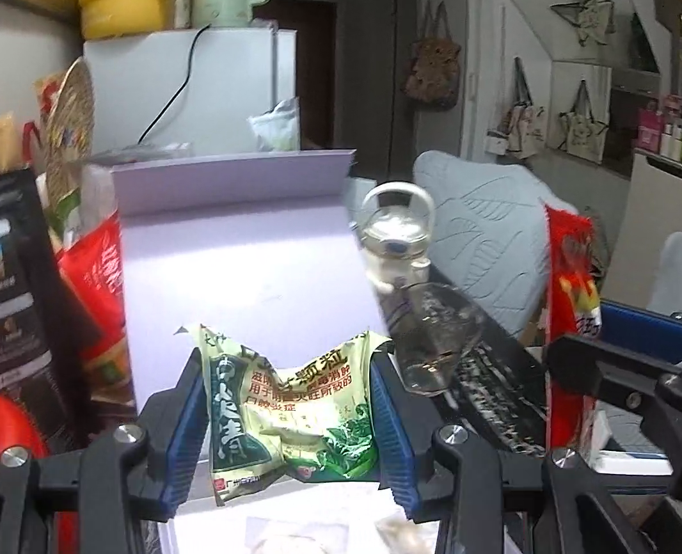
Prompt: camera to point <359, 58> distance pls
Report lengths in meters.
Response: Approx. 3.153 meters

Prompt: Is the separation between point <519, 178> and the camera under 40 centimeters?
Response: No

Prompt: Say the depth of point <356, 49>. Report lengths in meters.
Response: Approx. 3.163 meters

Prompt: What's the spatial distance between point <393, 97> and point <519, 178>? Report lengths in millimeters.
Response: Approx. 2560 millimeters

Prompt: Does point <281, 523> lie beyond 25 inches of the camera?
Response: No

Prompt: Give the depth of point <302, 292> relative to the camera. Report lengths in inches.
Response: Approx. 13.6 inches

